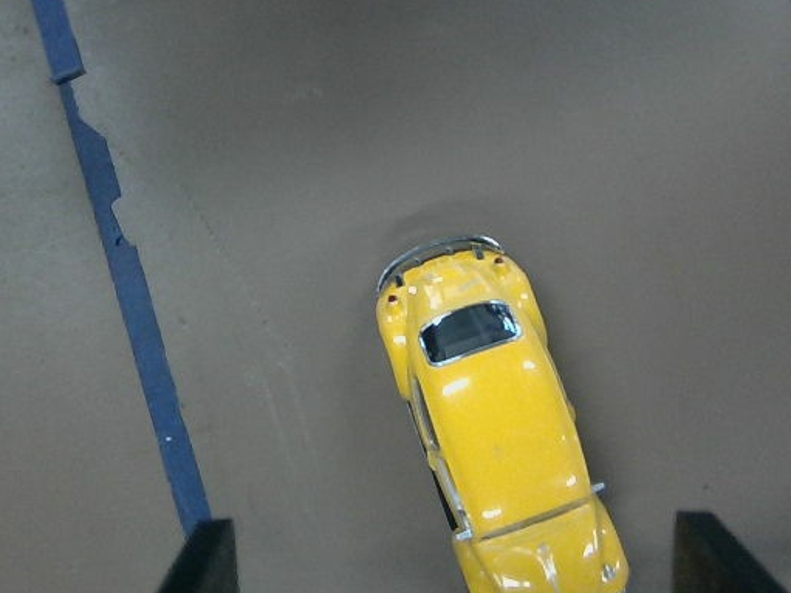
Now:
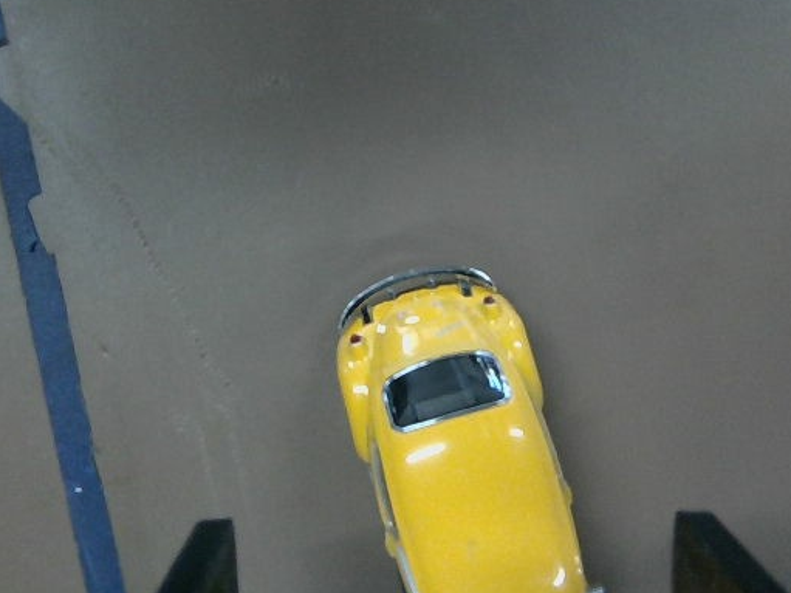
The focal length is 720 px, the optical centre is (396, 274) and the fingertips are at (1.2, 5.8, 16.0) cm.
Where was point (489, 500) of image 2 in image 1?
[510, 419]
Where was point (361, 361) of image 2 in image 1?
[398, 316]
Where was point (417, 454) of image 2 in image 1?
[449, 384]
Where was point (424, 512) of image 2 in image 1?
[459, 431]
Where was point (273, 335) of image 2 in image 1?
[321, 301]
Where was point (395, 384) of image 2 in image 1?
[427, 331]
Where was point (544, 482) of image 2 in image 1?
[553, 403]
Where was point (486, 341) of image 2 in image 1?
[499, 292]
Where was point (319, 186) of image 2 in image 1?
[351, 176]
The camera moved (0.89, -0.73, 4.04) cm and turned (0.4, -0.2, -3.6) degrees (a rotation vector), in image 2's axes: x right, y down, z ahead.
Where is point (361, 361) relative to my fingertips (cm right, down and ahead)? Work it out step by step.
In image 1: (398, 316)
Lens distortion: small
With the camera's turn undone = (398, 316) rotated by (-0.4, 0.2, 3.6) degrees = (398, 321)
Parallax in y = 321 - 361 = -40 px
Pixels from centre = 321 - 274 = 47 px
Depth = (focal length * move down - pixels from centre * move ahead) / parallax = (720 * (-0.73) - 47 * 4.04) / (-40) = (-525.6 - 189.88) / (-40) = -715.48 / (-40) = 17.9 cm
Right of the camera = (x - centre x) * depth / focal length = (361 - 396) * 17.9 / 720 = -0.9 cm
Down from the camera = (y - centre y) * depth / focal length = (361 - 274) * 17.9 / 720 = 2.2 cm
From the fingertips = (right, down, depth) - fingertips = (-0.9, 2.2, 17.9) - (1.2, 5.8, 16.0) = (-2.1, -3.6, 1.9) cm
Between the fingers? no
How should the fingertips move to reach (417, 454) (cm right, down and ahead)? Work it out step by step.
In image 1: (449, 384)
Lens distortion: small
With the camera's turn undone = (449, 384) rotated by (-0.4, 0.2, 3.6) degrees = (444, 392)
Parallax in y = 392 - 454 = -62 px
Pixels from centre = 392 - 274 = 118 px
Depth = (focal length * move down - pixels from centre * move ahead) / parallax = (720 * (-0.73) - 118 * 4.04) / (-62) = (-525.6 - 476.72) / (-62) = -1002.32 / (-62) = 16.2 cm
Right of the camera = (x - centre x) * depth / focal length = (417 - 396) * 16.2 / 720 = 0.5 cm
Down from the camera = (y - centre y) * depth / focal length = (454 - 274) * 16.2 / 720 = 4.0 cm
From the fingertips = (right, down, depth) - fingertips = (0.5, 4.0, 16.2) - (1.2, 5.8, 16.0) = (-0.7, -1.8, 0.2) cm
Between the fingers? maybe
